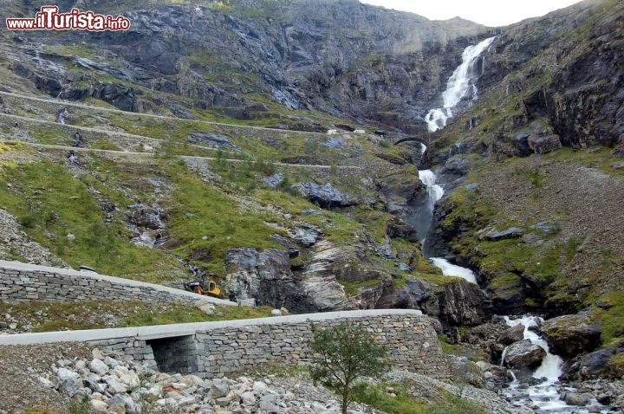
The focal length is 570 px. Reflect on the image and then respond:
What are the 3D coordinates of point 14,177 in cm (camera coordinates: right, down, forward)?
(-2147, -209, 4088)

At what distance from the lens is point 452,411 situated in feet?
66.9

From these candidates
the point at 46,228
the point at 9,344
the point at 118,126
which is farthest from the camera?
the point at 118,126

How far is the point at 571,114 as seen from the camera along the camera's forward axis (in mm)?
78750

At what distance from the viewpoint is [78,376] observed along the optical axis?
1412 cm

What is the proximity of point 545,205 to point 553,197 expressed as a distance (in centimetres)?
195

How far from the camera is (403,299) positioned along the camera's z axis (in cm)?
4219

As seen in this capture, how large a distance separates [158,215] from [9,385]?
34.3 metres

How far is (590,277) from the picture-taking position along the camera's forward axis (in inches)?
1911

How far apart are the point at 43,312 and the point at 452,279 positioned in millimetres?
39387

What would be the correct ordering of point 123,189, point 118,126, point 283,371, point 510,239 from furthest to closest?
point 118,126
point 510,239
point 123,189
point 283,371

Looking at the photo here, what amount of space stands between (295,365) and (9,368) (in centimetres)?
1205

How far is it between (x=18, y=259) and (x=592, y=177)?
201 ft

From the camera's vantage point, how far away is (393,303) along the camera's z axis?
136ft

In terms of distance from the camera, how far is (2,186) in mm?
38219

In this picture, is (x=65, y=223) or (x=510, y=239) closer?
(x=65, y=223)

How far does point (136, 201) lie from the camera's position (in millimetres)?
46750

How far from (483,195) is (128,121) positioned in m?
49.2

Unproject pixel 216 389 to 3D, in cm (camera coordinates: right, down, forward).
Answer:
(-275, 523, 1627)

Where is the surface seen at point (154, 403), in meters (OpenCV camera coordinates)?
(-3.92, 4.89, 14.12)

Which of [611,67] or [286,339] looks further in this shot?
[611,67]

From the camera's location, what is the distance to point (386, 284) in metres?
41.8

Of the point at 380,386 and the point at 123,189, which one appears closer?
the point at 380,386
